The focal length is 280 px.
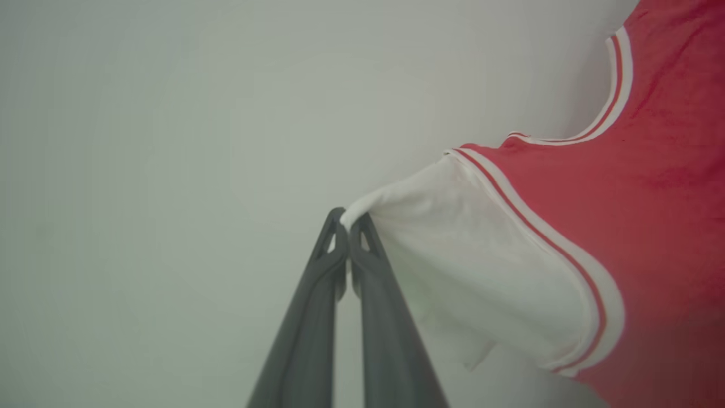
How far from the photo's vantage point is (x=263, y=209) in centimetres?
28.4

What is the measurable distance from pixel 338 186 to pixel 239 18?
0.179 m

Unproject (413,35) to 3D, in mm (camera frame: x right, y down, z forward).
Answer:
(49, -153, 263)

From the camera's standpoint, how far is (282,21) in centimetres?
25.0

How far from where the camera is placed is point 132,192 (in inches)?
10.37

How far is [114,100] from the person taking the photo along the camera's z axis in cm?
24.5

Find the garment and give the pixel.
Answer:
(651, 199)

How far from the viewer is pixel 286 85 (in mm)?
262

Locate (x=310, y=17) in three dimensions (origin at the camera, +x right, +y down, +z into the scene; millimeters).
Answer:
(-48, -164, 252)

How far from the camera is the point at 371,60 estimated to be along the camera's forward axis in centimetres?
26.7

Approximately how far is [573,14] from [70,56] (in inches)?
18.50

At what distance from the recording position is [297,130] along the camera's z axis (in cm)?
27.2

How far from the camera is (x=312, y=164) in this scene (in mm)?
282

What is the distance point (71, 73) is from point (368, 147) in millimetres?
280

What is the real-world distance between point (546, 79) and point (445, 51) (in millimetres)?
107
